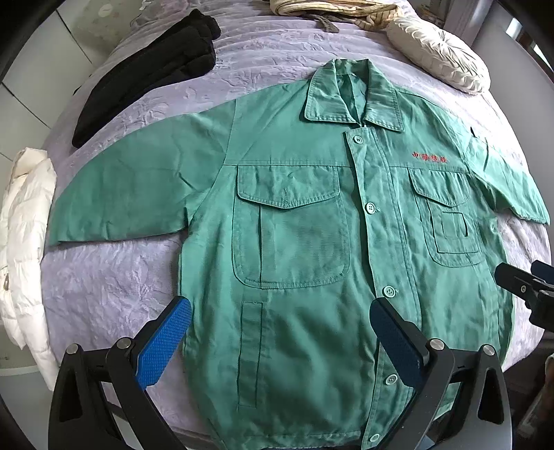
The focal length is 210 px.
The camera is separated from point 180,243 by 25cm.
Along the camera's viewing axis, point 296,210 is 25cm out.
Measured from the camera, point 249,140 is 28cm away.
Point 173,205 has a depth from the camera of 25cm.
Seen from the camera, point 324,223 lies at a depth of 24cm.
